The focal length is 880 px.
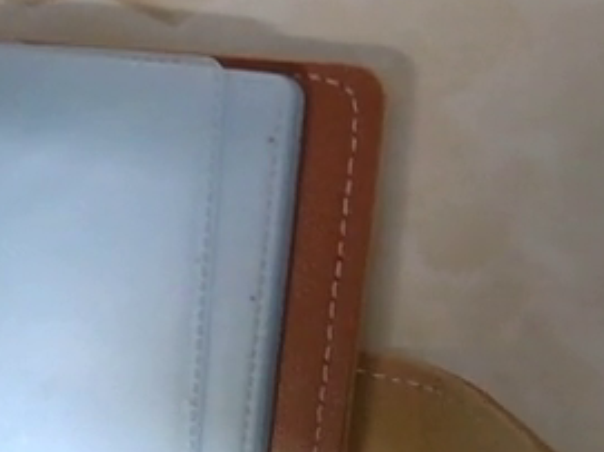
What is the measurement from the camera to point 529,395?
0.124 m

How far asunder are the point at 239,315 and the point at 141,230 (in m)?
0.019

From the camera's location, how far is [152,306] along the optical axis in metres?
0.127

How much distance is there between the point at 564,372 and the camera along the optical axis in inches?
4.81

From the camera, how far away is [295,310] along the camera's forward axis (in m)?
0.123

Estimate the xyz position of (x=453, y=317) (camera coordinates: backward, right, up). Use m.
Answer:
(-0.126, 0.021, -0.013)

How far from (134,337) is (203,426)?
16 mm

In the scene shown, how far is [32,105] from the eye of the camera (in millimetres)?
132

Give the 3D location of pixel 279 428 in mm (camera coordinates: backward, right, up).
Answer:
(-124, -3, -28)

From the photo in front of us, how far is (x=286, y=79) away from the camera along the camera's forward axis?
12.5 cm

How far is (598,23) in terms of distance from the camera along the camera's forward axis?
0.390ft

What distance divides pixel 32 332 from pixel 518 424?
0.072 m

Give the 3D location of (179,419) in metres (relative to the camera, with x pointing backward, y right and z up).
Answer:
(-0.127, -0.018, -0.028)

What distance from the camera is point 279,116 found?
124 mm

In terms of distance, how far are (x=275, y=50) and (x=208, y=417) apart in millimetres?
55

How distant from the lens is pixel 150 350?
12.7cm

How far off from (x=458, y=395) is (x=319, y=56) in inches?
2.06

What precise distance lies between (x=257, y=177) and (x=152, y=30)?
32 mm
